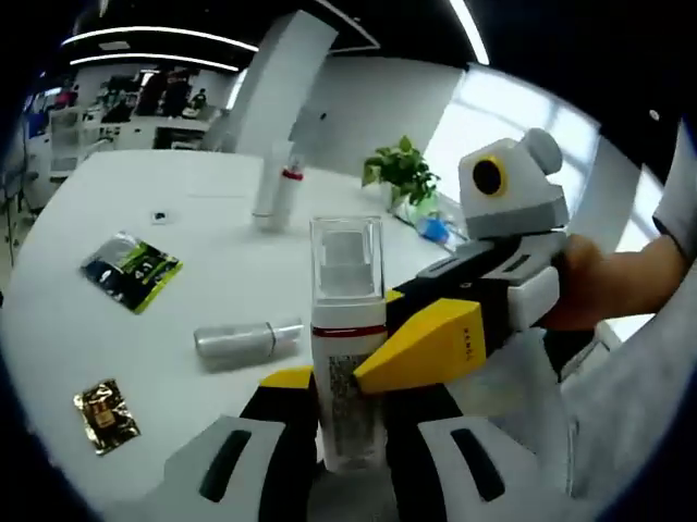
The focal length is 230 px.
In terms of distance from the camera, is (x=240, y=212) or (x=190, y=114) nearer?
(x=240, y=212)

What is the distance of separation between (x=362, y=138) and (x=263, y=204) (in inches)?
101.81

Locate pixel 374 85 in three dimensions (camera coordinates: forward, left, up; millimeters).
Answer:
(2347, -278, 2279)

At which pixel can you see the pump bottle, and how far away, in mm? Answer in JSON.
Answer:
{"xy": [349, 358], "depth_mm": 81}

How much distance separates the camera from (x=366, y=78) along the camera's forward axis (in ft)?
7.81

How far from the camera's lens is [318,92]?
109.75 inches

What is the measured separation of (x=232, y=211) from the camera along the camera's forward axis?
0.46 meters

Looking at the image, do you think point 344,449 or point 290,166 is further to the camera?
point 290,166

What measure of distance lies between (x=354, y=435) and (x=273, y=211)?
1.345 feet

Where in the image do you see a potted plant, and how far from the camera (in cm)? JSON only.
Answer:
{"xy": [401, 174], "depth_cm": 100.4}

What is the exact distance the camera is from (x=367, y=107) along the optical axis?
2.44 m

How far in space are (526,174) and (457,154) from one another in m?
2.38

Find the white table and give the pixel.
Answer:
(65, 326)

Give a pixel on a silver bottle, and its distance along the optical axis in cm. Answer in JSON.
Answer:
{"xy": [242, 339], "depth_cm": 19.8}

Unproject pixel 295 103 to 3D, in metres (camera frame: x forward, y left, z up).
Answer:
(2.419, 0.736, 2.038)

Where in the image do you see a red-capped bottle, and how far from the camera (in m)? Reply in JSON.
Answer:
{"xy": [279, 194], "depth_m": 0.412}

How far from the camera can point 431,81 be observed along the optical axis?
196.2 centimetres

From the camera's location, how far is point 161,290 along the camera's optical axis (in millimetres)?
214

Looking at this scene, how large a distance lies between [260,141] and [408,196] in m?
2.34

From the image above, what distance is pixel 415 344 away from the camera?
6.9 cm

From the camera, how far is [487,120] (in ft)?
5.75

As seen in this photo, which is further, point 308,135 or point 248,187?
point 308,135
